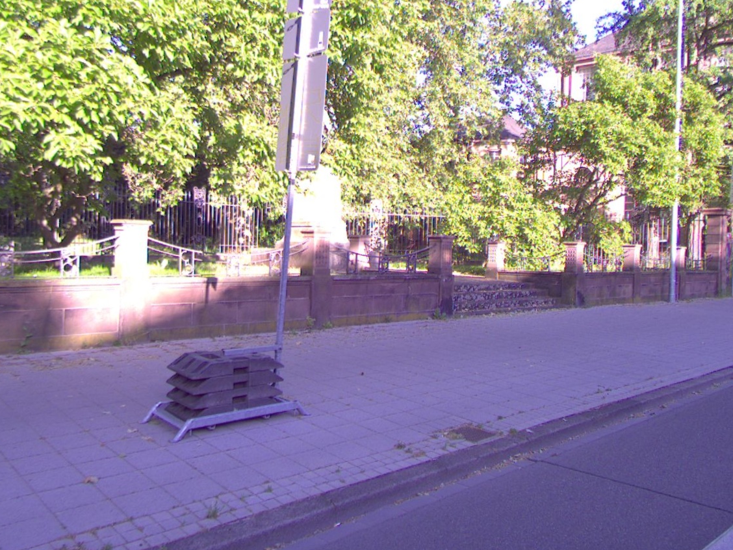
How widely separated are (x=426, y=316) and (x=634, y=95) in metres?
11.0

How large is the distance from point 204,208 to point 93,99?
14.9 metres

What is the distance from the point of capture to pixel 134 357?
694 cm

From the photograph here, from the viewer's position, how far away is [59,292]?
7267 mm

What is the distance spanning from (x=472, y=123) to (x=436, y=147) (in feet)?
9.29

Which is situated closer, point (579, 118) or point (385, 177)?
point (579, 118)

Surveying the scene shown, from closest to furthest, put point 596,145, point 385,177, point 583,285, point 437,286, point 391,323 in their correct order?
point 391,323
point 437,286
point 583,285
point 596,145
point 385,177

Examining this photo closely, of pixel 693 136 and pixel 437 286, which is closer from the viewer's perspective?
pixel 437 286

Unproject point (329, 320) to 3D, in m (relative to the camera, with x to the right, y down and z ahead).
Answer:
(-0.58, 0.67, 10.02)

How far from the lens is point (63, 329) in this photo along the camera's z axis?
7.32 m

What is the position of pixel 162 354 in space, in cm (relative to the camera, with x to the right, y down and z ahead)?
(-229, 86, 717)

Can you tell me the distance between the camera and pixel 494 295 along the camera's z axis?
14.1 metres

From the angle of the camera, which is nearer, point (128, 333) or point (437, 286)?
point (128, 333)

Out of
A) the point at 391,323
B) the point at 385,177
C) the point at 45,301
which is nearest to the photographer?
the point at 45,301

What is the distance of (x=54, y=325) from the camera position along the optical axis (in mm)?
7264

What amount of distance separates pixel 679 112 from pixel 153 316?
51.5 ft

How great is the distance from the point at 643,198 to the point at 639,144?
4182mm

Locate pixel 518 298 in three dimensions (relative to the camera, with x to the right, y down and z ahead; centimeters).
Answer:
(326, 47, 1414)

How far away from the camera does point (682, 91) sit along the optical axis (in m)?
18.3

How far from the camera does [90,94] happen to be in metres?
5.90

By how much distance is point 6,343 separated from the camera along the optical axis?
691 centimetres

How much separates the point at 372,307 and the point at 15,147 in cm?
608

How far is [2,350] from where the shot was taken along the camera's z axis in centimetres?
686
